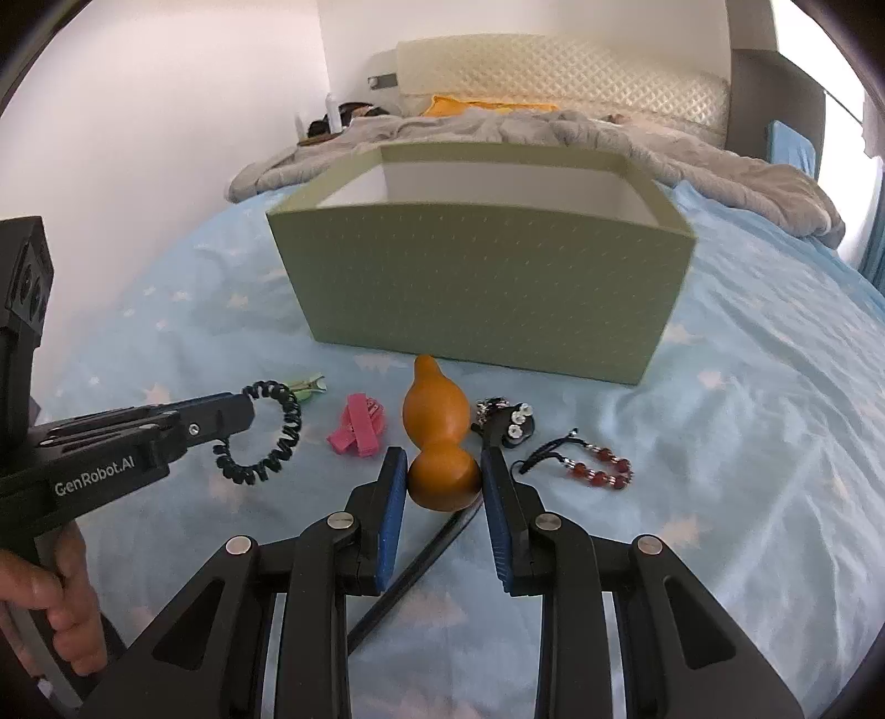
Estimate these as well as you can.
Tell me the distance from the viewpoint to the orange gourd. Use centimeters.
Answer:
12.6 cm
Any idea how wide the pink clip is in centimeters?
Answer:
2.4 cm
Distance of the open green box from the lens in centimeters?
Answer:
17.7 cm
Which is closer to the camera if you compare the pink clip and the grey blanket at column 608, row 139?
Answer:
The pink clip
